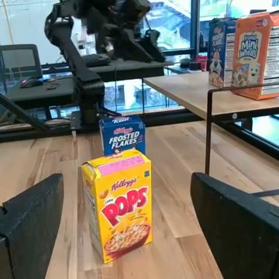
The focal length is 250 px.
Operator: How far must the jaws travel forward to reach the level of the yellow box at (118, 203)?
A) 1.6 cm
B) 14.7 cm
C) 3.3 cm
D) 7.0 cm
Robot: B)
